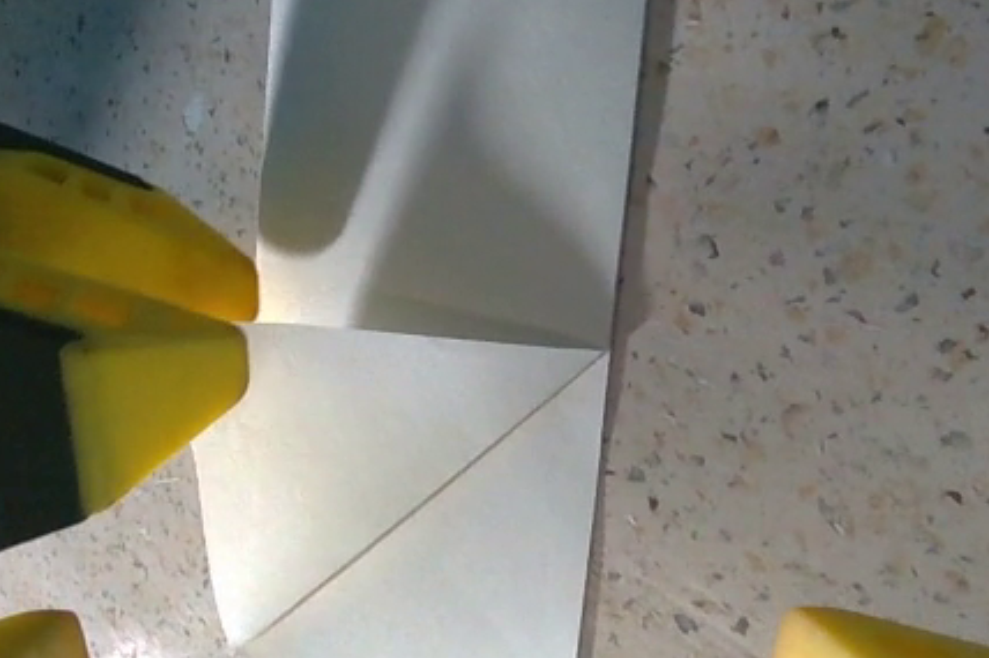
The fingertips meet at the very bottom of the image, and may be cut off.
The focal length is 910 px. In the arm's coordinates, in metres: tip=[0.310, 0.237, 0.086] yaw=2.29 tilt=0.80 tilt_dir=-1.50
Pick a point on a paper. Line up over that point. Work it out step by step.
Paper: at (398, 479)
Spot straight below the gripper: (714, 518)
Error right in the picture ≈ -0.071 m
Error up in the picture ≈ -0.001 m
Picture right, in the arm's axes = (cos(yaw), sin(yaw)) = (cos(2.29), sin(2.29)) = (-0.659, 0.752)
Picture up, in the arm's axes = (-sin(yaw), cos(yaw)) = (-0.752, -0.659)
Move = error right · picture right + error up · picture up = -0.071 · (-0.659, 0.752) + (-0.001) · (-0.752, -0.659) = (0.048, -0.053) m
Goal = tip + move = (0.310, 0.237) + (0.048, -0.053) = (0.358, 0.184) m
Distance to move = √(0.048² + (-0.053)²) = 0.072 m
Lined up already (within 0.02 m)? 0.072 ≥ 0.02, so no
